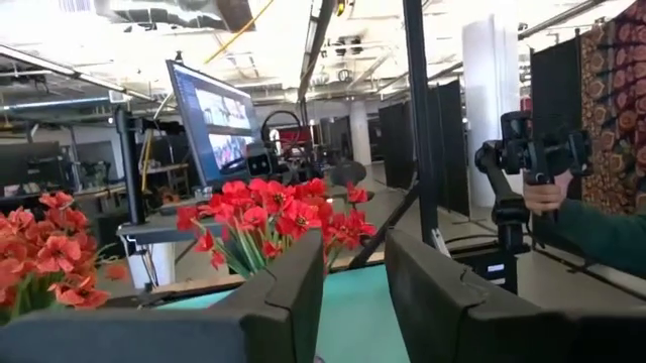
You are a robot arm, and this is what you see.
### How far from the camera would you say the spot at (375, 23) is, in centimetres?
Estimated at 493.4cm.

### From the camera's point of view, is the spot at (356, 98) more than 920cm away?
no

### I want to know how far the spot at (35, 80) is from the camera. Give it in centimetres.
Approximately 444.0cm.

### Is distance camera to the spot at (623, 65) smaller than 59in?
no

